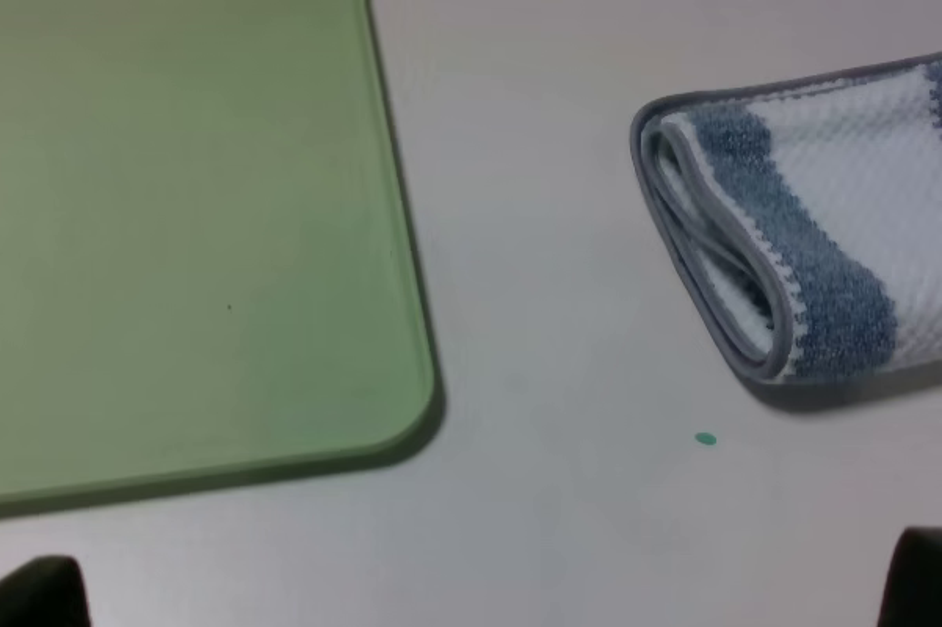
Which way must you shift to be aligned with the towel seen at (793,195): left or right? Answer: Easy: right.
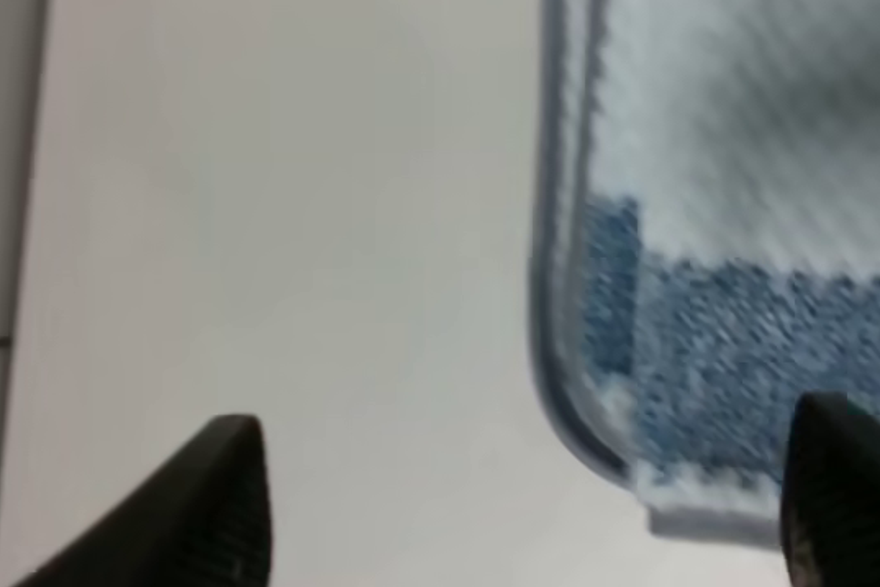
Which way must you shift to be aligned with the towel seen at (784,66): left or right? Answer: Easy: right.
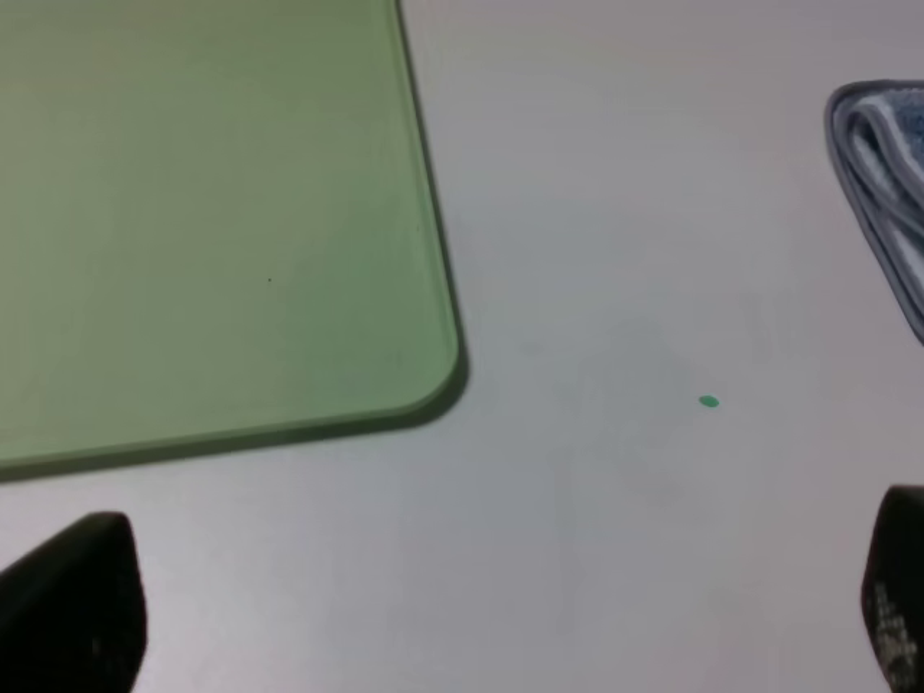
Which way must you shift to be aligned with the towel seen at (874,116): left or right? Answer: Easy: right.
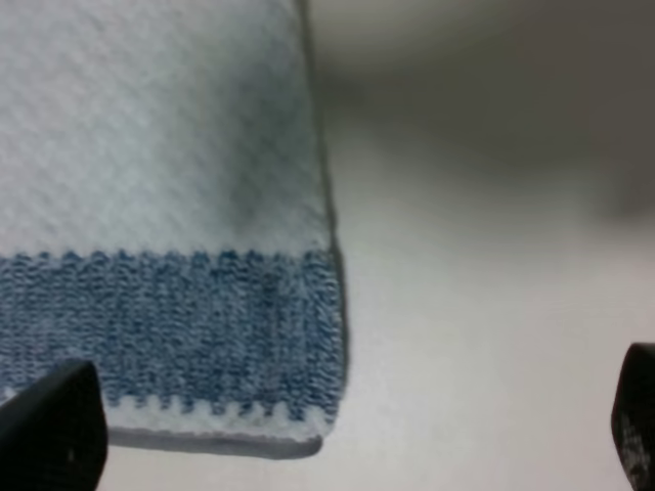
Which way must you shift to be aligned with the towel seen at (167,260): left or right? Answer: Easy: left.
